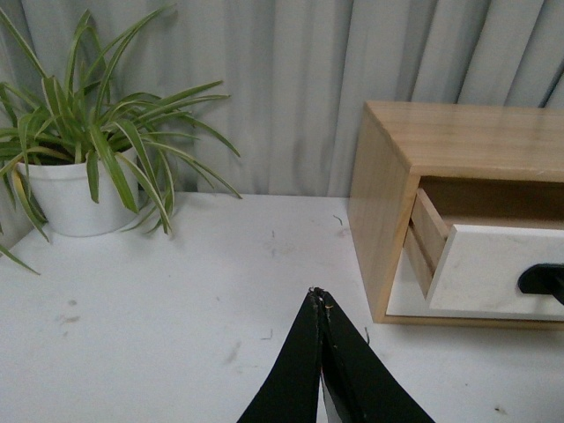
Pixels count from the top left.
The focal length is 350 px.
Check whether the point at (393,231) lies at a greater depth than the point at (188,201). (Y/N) N
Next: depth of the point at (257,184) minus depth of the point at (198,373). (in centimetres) 33.9
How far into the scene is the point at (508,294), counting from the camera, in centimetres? 27.6
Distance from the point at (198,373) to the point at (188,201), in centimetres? 38.2
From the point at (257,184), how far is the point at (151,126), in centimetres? 22.4
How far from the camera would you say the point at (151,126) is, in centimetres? 59.7
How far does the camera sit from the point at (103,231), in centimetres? 56.6
